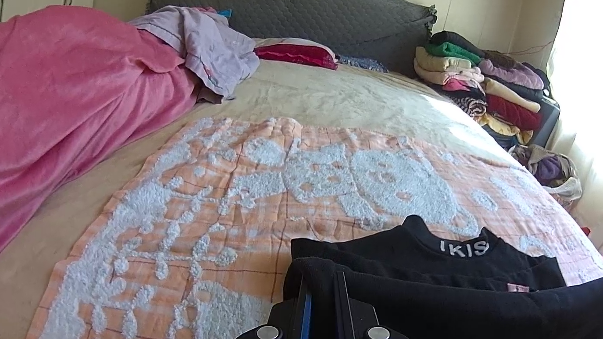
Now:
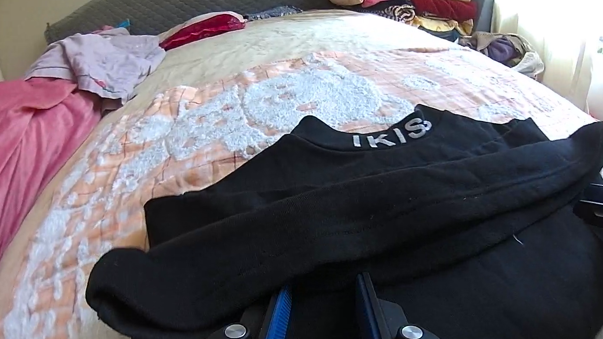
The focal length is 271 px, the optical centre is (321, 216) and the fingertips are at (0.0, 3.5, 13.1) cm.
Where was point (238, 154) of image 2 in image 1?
[357, 221]
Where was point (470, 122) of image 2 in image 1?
[513, 251]
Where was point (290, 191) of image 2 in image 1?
[405, 272]
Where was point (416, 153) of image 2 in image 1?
[476, 268]
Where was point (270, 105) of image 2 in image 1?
[375, 182]
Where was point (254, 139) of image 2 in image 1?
[365, 211]
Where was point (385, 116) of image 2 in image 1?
[458, 227]
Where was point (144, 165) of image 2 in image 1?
[260, 187]
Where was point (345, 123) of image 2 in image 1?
[431, 223]
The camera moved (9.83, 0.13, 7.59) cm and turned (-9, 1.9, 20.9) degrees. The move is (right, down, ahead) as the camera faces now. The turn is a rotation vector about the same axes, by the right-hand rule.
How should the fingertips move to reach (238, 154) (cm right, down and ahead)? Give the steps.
Match in image 1: (357, 221)
Lens distortion: small
With the camera's turn undone = (357, 221) rotated by (9, -1.9, -20.9) degrees = (340, 167)
Shift in x = 340 − 238 = 102 px
Pixels from centre = 340 − 321 = 19 px
Depth = (focal length × move right − pixels from centre × move ahead) ÷ shift = (271 × 9.83 − 19 × 7.59) ÷ 102 = (2663.93 − 144.21) ÷ 102 = 2519.72 ÷ 102 = 24.7 cm
Right of the camera ≈ -7.9 cm
Down from the camera ≈ -6.0 cm
From the fingertips = (right, down, depth) − fingertips = (-7.9, -6.0, 24.7) − (0.0, 3.5, 13.1) = (-7.9, -9.5, 11.6) cm
Would the fingertips close on that exact spot? no
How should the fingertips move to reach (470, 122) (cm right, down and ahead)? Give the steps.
Match in image 1: (513, 251)
Lens distortion: too large to triangulate
Depth ≈ 24.9 cm
Right of the camera ≈ 16.2 cm
Down from the camera ≈ -10.2 cm
From the fingertips = (right, down, depth) − fingertips = (16.2, -10.2, 24.9) − (0.0, 3.5, 13.1) = (16.2, -13.7, 11.8) cm
Would the fingertips close on that exact spot? no
